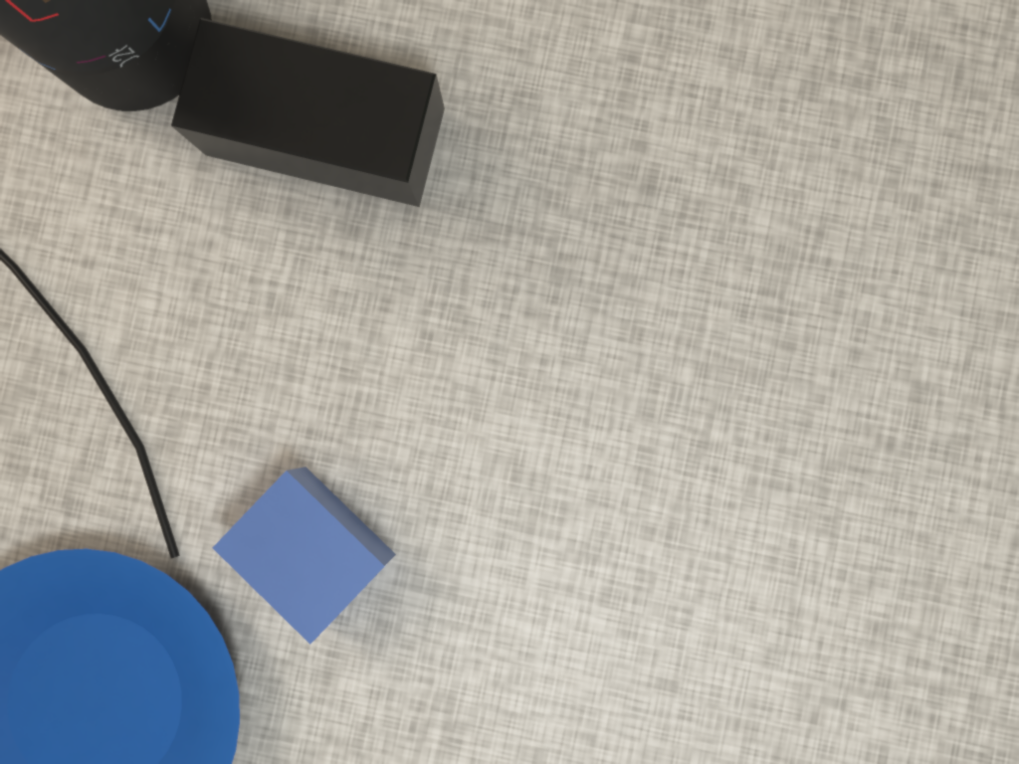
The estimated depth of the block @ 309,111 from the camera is 13.3in.
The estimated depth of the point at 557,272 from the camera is 14.7in.
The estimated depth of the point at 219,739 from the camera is 13.7in.
